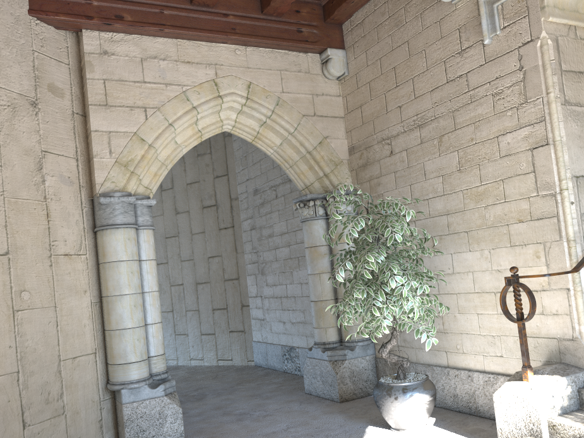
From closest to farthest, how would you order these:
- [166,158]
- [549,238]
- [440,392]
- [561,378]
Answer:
1. [561,378]
2. [549,238]
3. [440,392]
4. [166,158]

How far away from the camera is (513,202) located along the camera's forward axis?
3.37 m

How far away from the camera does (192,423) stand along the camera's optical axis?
4.29m

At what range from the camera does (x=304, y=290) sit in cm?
570

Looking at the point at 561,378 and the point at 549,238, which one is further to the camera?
the point at 549,238

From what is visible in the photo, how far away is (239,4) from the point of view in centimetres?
445

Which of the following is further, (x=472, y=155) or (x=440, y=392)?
(x=440, y=392)

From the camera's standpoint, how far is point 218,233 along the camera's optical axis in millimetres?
7286

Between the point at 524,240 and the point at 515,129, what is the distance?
2.18 feet

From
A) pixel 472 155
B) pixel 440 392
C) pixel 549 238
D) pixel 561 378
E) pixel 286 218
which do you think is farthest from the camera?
pixel 286 218

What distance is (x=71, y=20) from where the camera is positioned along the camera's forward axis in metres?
3.83

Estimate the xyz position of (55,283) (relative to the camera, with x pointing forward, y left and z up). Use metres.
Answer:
(3.56, 1.52, -0.41)

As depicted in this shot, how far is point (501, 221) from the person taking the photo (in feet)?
11.3

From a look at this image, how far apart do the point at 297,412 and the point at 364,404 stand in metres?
0.53

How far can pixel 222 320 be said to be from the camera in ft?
23.7

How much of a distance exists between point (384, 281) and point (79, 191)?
7.16ft

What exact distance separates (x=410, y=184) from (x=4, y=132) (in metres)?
2.75

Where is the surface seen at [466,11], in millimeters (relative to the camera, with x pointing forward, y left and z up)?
(3643, -1116, 1327)

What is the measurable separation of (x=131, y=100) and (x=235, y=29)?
1.01 metres

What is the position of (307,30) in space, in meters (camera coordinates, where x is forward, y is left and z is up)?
(4.72, -0.13, 1.57)

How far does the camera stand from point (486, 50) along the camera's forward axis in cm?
351

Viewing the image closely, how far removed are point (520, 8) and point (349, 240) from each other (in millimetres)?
1662

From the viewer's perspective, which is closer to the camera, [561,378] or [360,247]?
[561,378]
